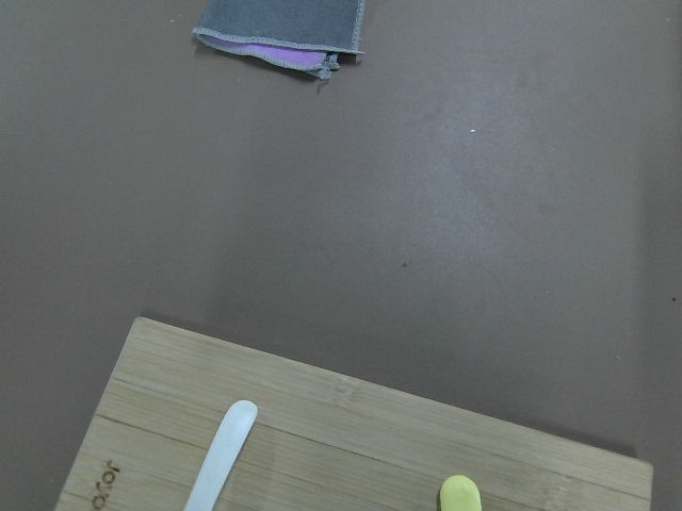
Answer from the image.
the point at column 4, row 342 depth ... 13.0 in
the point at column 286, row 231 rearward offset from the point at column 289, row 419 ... 2.3 in
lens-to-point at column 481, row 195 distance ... 14.2 in
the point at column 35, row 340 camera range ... 13.0 in
